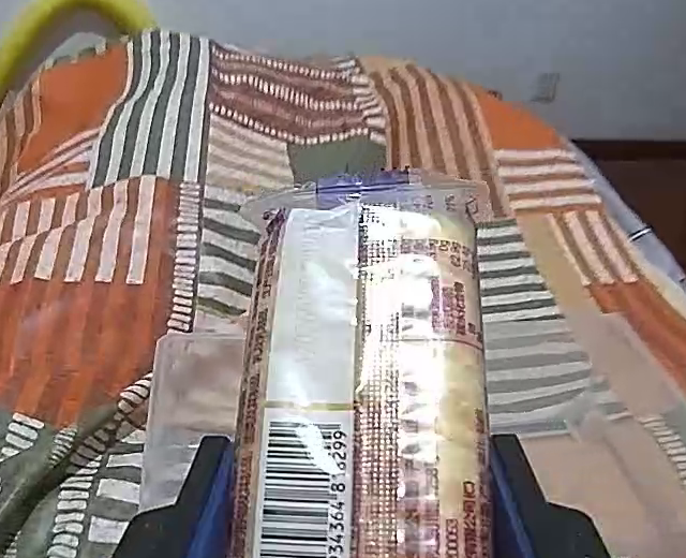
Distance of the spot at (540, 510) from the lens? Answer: 4 inches
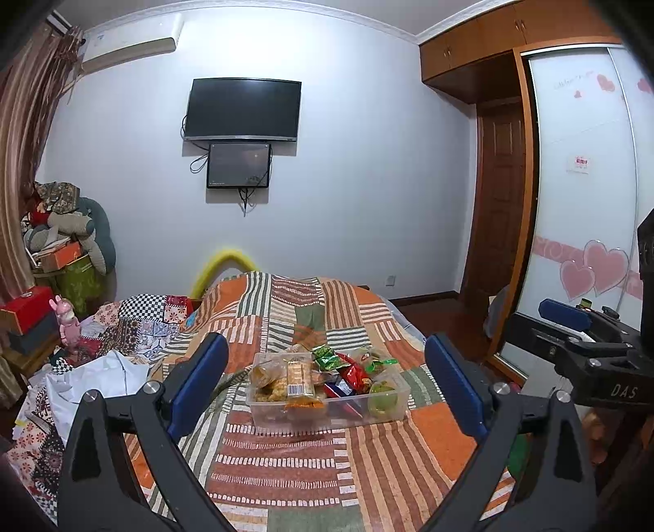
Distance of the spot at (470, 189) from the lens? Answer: 81 inches
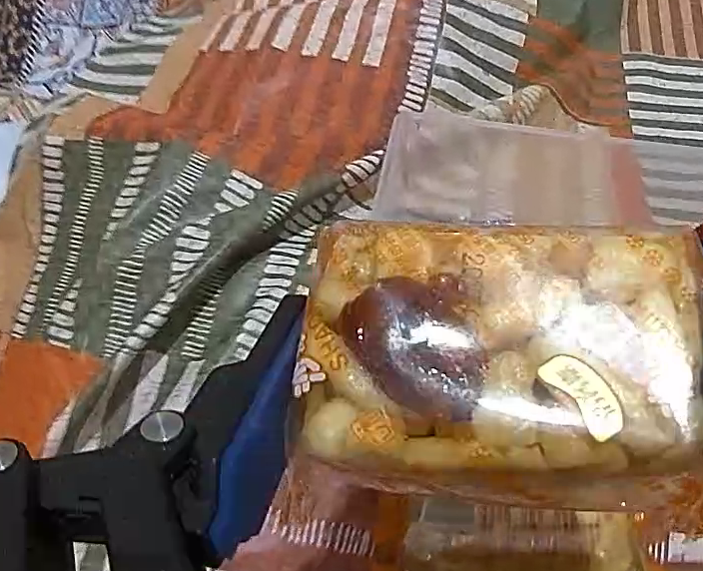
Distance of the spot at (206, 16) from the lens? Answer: 19 inches
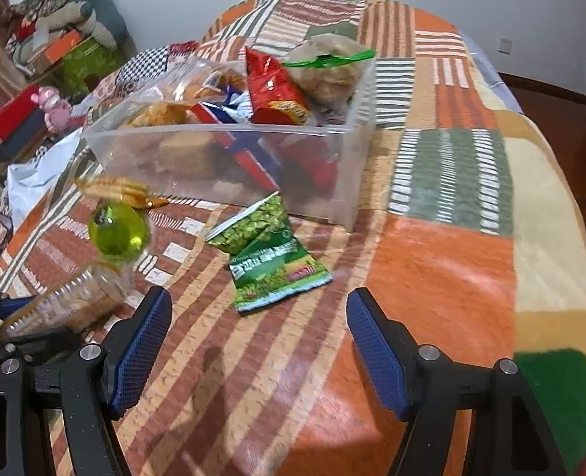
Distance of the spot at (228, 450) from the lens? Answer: 4 inches
